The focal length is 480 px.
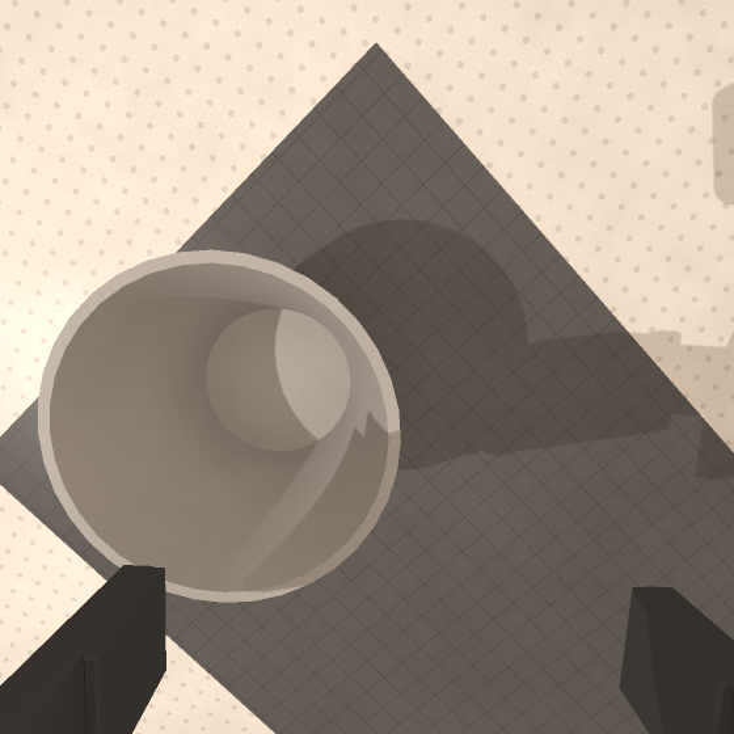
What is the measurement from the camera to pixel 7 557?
0.210 meters

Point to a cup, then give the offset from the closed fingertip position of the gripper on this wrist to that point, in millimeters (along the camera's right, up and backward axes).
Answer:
(219,425), offset (-65, 33, -89)

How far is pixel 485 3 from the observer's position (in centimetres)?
17.0

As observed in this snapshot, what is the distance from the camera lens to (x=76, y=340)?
11.8cm

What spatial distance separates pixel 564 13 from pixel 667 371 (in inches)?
5.44

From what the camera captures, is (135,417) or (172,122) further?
(172,122)

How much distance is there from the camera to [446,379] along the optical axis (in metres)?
0.192

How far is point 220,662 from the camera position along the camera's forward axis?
216 mm

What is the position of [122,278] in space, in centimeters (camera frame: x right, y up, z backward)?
(-5.8, 2.1, -11.3)

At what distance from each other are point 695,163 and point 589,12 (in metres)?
0.067

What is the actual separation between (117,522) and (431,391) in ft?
0.386

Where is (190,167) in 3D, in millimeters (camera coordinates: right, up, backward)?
(-67, 76, -181)

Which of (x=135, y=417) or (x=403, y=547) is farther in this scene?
(x=403, y=547)

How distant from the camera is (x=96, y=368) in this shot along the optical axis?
13.0 cm

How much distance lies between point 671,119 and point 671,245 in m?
0.045

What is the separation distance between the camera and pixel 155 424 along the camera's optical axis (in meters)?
0.159

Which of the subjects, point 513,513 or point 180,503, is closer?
point 180,503

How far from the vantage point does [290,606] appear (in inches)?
8.27
